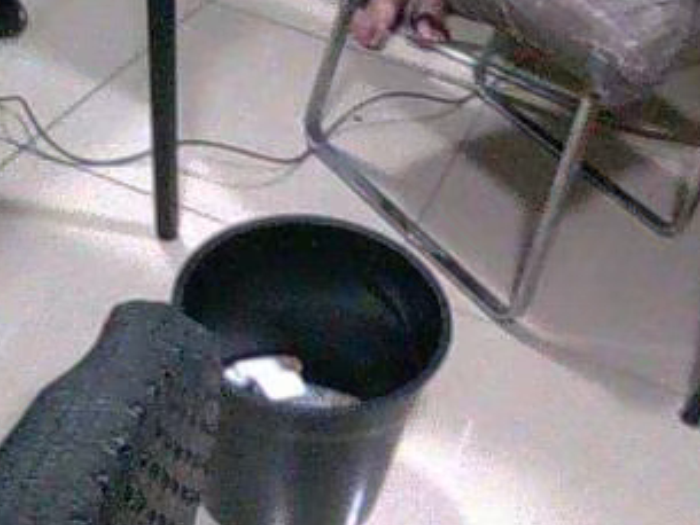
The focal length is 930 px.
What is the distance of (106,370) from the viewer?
8.0 cm

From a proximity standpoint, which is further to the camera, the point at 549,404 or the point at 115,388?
the point at 549,404

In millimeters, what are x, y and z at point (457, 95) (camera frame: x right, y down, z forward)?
(178, -275, 1526)

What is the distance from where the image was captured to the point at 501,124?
1480 mm

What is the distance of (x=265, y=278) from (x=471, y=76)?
777 mm

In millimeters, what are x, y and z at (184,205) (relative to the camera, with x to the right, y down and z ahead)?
(-219, -76, 1253)

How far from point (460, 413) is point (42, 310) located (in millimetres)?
493

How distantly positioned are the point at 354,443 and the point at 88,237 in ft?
1.820

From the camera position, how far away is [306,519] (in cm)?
85.5

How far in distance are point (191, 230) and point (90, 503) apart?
1.173 meters

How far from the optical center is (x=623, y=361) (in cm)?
113.6

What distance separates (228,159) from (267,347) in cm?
43.6

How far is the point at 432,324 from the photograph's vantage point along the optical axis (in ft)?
2.773

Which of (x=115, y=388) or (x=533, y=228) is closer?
(x=115, y=388)

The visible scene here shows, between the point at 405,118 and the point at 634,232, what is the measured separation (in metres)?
0.398

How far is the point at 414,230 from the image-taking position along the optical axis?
126.6 centimetres

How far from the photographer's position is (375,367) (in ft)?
3.104

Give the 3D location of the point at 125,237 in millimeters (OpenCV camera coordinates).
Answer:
(-283, -31, 1189)

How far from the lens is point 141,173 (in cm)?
128.3

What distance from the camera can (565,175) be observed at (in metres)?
1.012
